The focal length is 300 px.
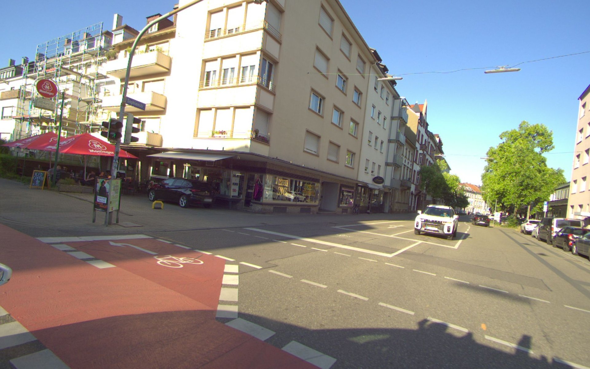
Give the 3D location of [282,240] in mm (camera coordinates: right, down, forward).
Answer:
(-424, 1459, 9594)

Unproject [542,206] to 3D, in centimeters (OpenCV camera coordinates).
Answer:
(3124, 168, 3850)

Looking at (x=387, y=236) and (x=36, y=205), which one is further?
(x=387, y=236)

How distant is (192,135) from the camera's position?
17966 millimetres

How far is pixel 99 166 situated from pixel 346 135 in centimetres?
2095

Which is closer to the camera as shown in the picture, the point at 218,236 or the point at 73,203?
the point at 218,236

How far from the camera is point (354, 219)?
24.6m

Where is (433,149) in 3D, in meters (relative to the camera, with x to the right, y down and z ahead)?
(30.98, -9.39, 68.65)

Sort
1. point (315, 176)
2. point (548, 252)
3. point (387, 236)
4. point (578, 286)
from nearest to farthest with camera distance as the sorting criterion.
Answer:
point (578, 286) → point (387, 236) → point (548, 252) → point (315, 176)

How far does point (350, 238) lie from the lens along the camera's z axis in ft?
39.2

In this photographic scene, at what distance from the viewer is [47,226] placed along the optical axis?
7612 millimetres

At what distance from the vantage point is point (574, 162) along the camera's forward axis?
115ft

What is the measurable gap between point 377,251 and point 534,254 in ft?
33.3

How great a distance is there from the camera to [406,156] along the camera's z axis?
4721 centimetres

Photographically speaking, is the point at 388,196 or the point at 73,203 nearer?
the point at 73,203

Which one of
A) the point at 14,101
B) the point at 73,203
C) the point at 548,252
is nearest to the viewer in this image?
the point at 73,203

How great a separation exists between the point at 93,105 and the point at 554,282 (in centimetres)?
3390

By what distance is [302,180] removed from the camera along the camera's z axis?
20.3 m

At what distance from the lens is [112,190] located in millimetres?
8448

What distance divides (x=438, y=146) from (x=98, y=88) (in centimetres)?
7055

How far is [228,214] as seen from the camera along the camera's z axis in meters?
15.2

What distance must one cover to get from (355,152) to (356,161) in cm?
90

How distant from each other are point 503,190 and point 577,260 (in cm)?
3361
